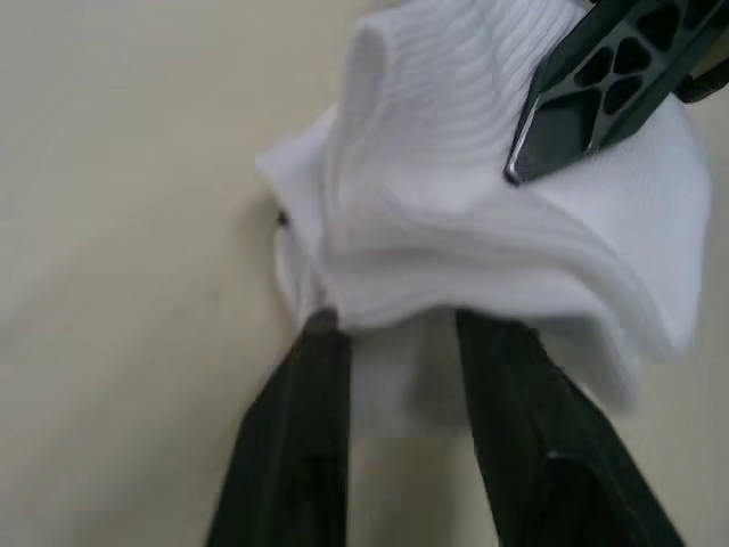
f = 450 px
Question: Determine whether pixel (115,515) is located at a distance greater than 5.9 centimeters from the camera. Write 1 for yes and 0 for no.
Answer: 1

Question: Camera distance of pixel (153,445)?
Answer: 9.3 centimeters.

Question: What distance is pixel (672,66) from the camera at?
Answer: 9.6 centimeters.

